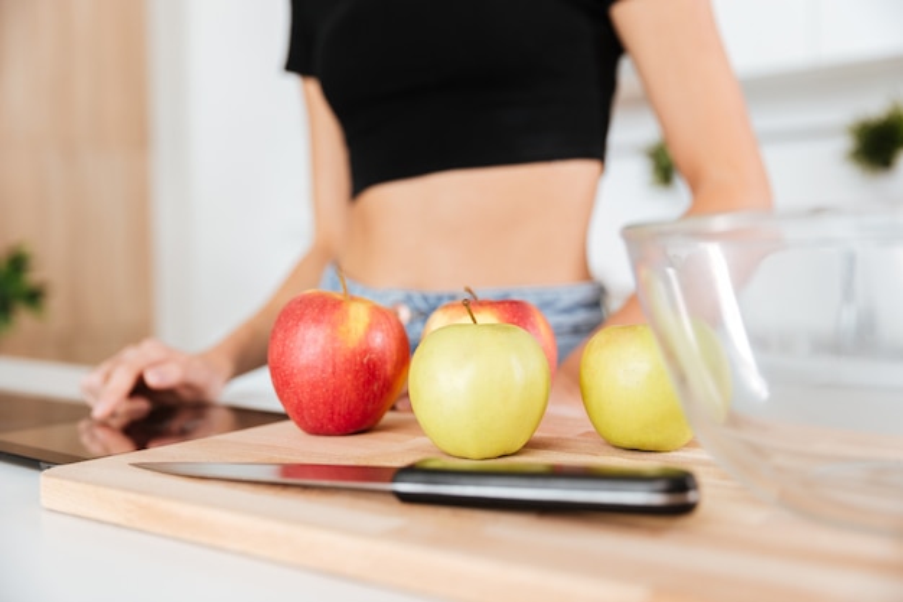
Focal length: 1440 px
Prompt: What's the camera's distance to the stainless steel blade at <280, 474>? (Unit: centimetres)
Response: Depth: 71.6 cm.

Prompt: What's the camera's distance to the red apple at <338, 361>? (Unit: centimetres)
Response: Depth: 84.4 cm.

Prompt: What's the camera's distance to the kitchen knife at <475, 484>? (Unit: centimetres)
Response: Depth: 66.2 cm.

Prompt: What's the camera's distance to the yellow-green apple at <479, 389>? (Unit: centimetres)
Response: Depth: 76.1 cm.

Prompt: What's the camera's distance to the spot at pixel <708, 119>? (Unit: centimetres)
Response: Depth: 111.3 cm.

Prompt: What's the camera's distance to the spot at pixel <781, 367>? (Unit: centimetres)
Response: Depth: 65.3 cm.

